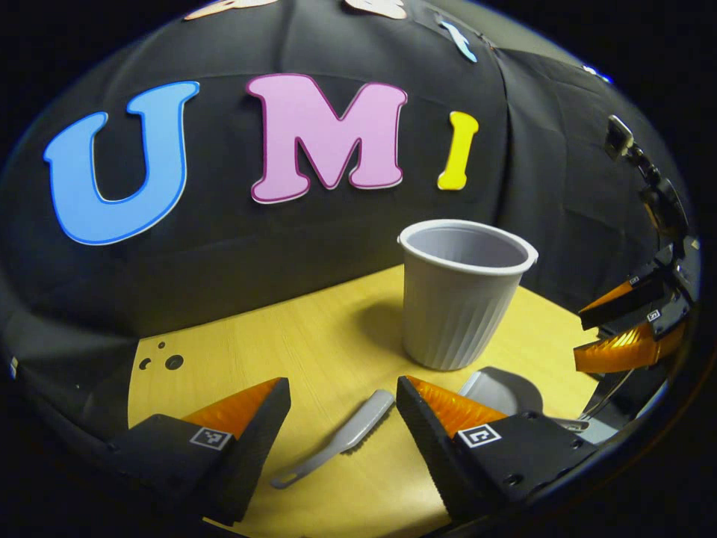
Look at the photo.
In this image, the depth of the spot at 280,441 is roughly 10.7 in.
From the look of it, the yellow desktop at 312,336 is 20.8 in from the camera.
In this image, the depth of the booth wall at 282,246 is roughly 18.6 in.
Along the camera's viewing axis, the bin at 461,295 is 11.7 in out.
For the spot at 362,329 versus the spot at 438,287, closer to the camera is the spot at 438,287.
In camera coordinates, the spot at 240,338 has a depth of 19.7 in.
The spot at 446,125 has a depth from the camera of 19.1 in.
The spot at 391,341 sits 20.3 in from the camera.
